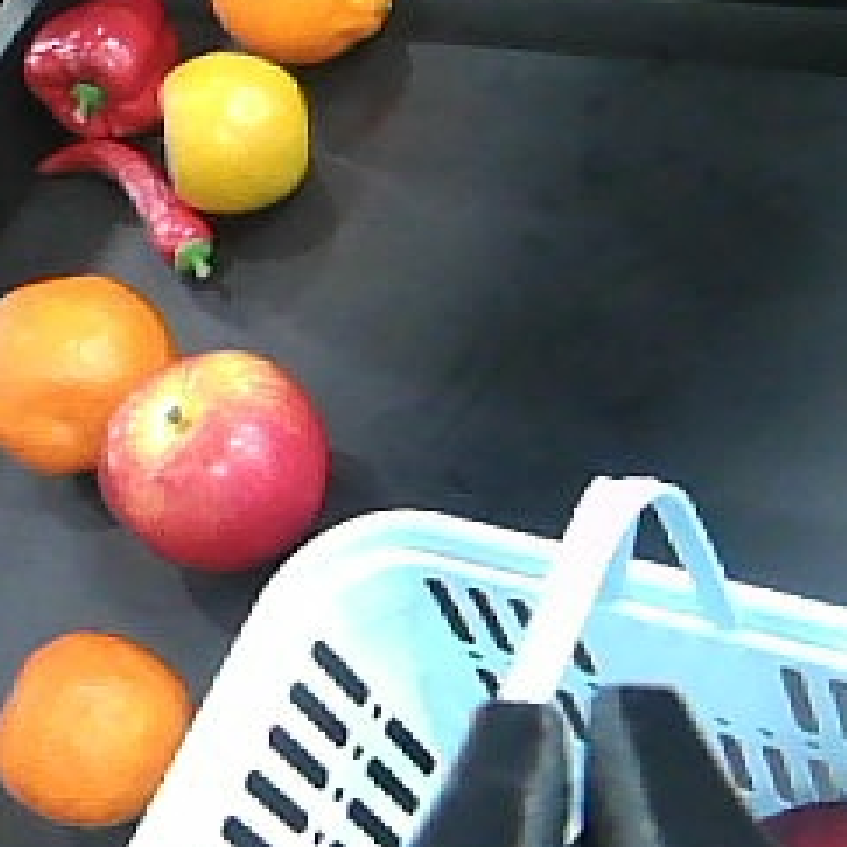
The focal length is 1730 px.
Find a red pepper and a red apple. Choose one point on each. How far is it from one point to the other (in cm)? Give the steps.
Red pepper: pixel (103, 61), depth ≈ 93.9 cm
Red apple: pixel (211, 460), depth ≈ 72.3 cm
Difference in the image plane ≈ 23.1 cm
Depth difference = 93.9 - 72.3 = 21.6 cm
Distance = sqrt(difference in the image plane^2 + depth difference^2) = sqrt(23.1^2 + 21.6^2) = 31.6 cm
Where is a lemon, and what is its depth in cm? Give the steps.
Pixel: (232, 127)
Edge pixels: (236, 54), (236, 215)
Size in the image = 215 - 54 = 161 px
Actual size ≈ 8.1 cm
Distance = focal length * actual size / size in the image = 1730 * 8.1 / 161 = 87.0 cm
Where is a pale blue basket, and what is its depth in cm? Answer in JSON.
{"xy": [337, 768], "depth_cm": 60.8}
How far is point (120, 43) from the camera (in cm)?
94.4
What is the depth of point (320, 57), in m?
0.96
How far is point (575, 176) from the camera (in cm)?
87.1
